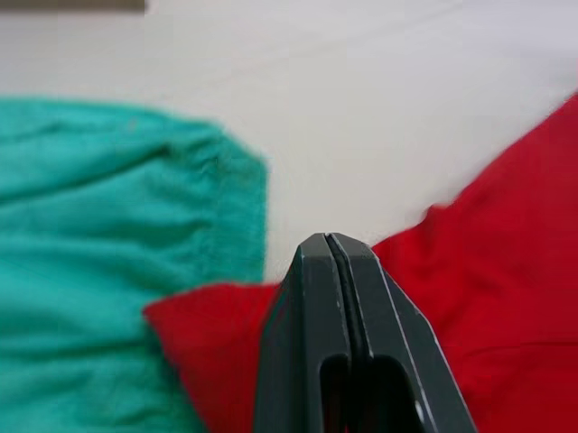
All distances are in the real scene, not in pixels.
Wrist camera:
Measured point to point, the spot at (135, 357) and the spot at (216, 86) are 21.7cm apart.
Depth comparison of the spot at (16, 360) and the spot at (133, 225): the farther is the spot at (133, 225).
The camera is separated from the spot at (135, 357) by 11.6cm.
